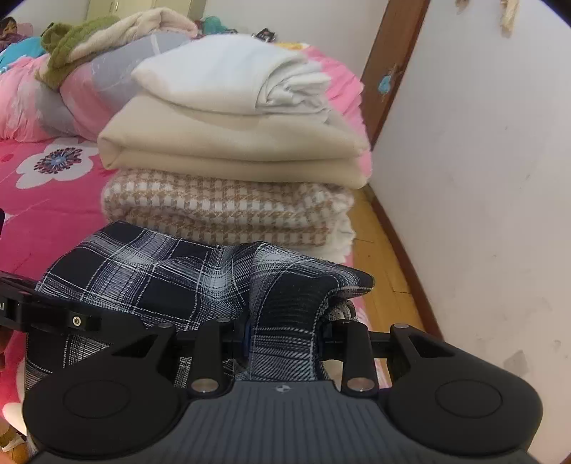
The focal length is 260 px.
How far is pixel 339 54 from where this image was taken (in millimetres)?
2030

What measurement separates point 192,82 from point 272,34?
2369mm

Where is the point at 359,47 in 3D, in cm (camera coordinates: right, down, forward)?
(73.0, -189.3, 196.6)

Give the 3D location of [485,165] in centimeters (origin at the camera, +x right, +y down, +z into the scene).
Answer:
(81.1, -31.6, 80.6)

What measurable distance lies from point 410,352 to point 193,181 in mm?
189

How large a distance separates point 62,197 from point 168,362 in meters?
0.44

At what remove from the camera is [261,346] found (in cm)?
8.6

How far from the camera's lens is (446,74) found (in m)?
1.00

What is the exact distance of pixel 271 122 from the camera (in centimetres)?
18.6

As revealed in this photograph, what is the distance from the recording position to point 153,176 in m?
0.19

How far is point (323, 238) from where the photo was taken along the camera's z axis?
0.768 feet

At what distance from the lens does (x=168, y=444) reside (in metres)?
0.04

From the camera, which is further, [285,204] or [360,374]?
[285,204]

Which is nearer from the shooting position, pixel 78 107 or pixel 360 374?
pixel 360 374

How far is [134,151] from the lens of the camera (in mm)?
177

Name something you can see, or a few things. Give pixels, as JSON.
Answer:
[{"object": "folded plaid garment", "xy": [171, 282]}, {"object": "bed", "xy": [54, 207]}]

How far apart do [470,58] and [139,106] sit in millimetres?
1437

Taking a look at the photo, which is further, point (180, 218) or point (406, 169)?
point (406, 169)
